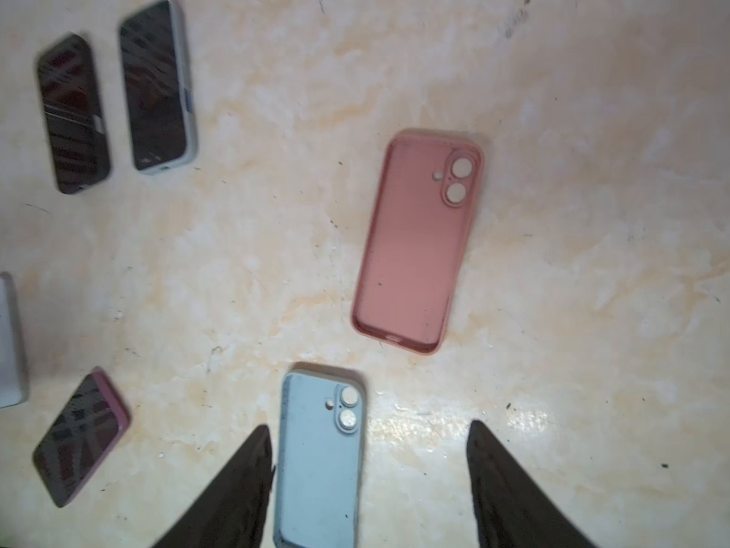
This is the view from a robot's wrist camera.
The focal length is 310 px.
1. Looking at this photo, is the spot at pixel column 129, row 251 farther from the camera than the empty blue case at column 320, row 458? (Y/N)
Y
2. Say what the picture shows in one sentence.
The picture shows phone cases and dark-screened phone-like devices spread out on a pale marbled surface, with a gripper's two dark fingers at the bottom.
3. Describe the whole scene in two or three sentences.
A pale, marbled surface is seen from above, with an empty pink phone case near the middle and a light blue one below it. Several phones or phone-like devices with dark screens lie towards the left, and a pale object is partly cut off at the left edge. Two dark gripper fingers reach in from the bottom.
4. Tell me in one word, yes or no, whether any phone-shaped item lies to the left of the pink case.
Yes
